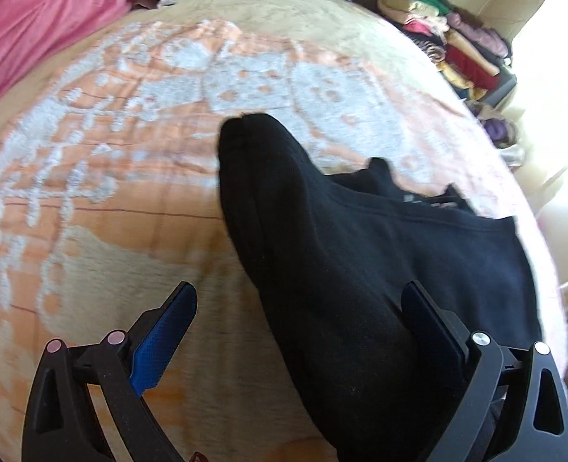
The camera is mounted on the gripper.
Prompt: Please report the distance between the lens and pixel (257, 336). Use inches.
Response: Its depth is about 6 inches.

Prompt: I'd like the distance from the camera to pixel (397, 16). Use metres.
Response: Its depth is about 1.02 metres.

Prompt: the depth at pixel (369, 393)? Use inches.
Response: Close to 4 inches.

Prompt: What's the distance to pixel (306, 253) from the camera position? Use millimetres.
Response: Looks like 108 millimetres.

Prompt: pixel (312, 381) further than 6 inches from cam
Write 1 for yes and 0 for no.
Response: 0

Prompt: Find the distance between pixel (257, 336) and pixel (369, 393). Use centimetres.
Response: Close to 7 centimetres.

